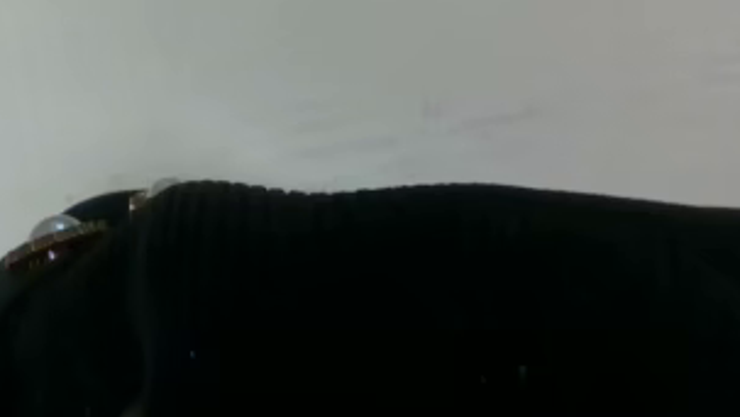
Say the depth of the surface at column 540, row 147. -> 22.4 in
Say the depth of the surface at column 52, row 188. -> 18.9 in
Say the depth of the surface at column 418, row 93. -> 19.9 in
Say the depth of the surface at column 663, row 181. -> 24.7 in
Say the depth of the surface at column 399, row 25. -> 18.4 in
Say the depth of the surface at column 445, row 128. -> 20.9 in
